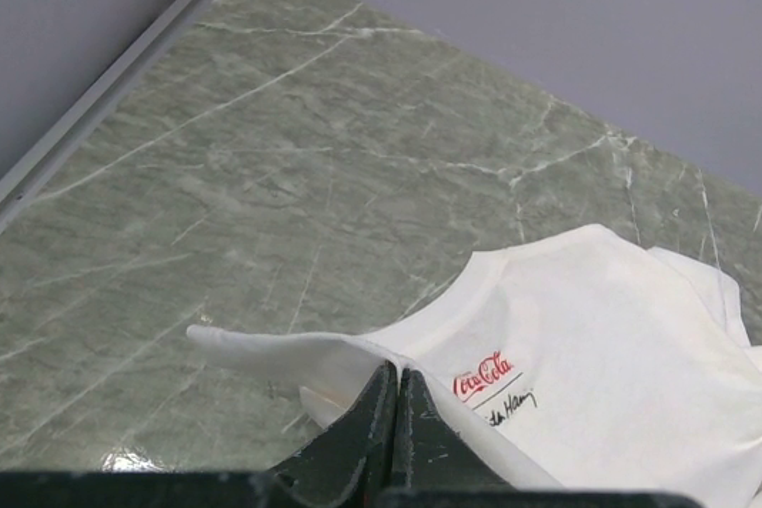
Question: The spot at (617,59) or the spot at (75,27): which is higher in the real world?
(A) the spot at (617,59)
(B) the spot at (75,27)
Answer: (A) the spot at (617,59)

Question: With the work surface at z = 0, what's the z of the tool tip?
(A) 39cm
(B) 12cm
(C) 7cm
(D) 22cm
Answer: (D) 22cm

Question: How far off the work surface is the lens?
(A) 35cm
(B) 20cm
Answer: (A) 35cm

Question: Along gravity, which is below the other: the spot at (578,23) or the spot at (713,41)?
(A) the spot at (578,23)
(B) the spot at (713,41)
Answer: (A) the spot at (578,23)

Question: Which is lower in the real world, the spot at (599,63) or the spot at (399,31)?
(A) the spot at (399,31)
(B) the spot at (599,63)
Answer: (A) the spot at (399,31)

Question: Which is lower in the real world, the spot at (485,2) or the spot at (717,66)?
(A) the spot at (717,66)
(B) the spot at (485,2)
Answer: (B) the spot at (485,2)

